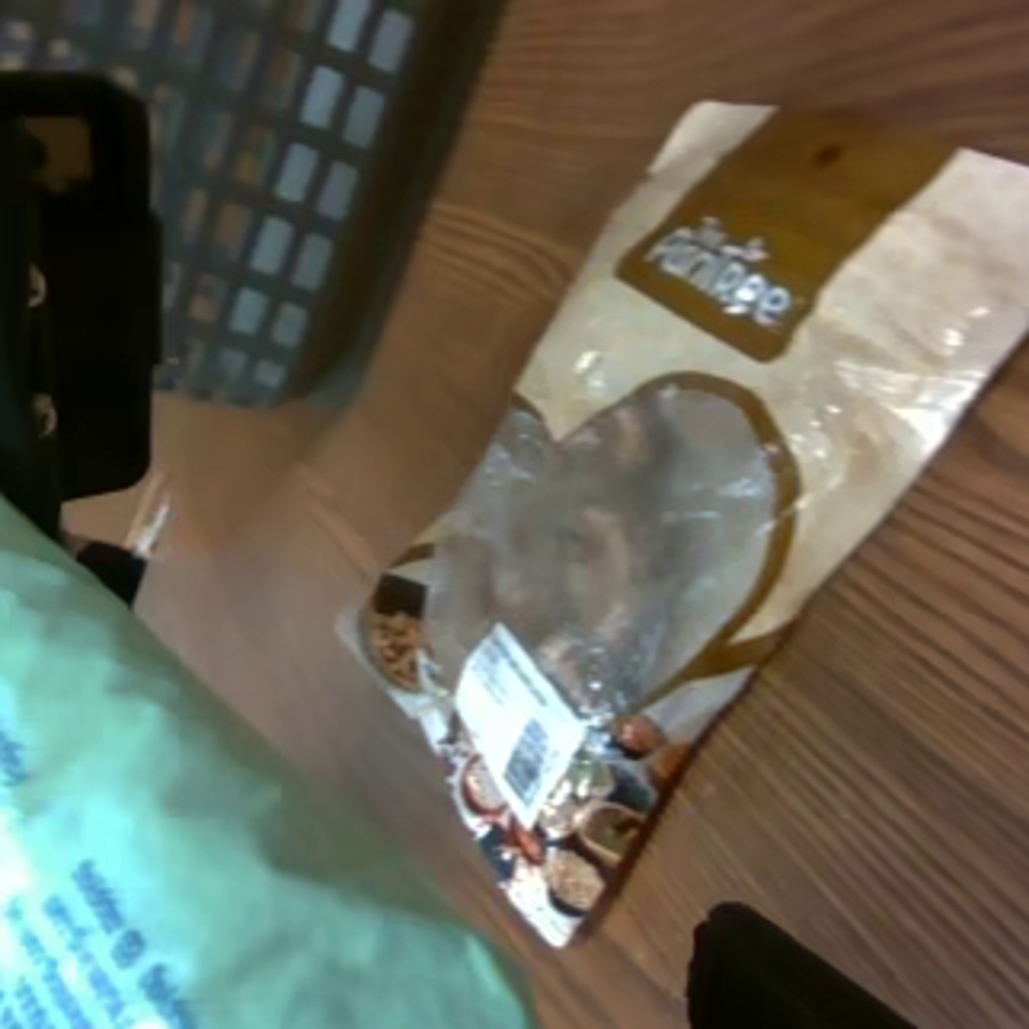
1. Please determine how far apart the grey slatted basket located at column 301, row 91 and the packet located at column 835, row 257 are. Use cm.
31.2 cm.
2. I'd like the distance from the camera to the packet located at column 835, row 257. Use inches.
9.9 in.
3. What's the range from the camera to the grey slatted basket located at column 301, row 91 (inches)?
19.0 in.
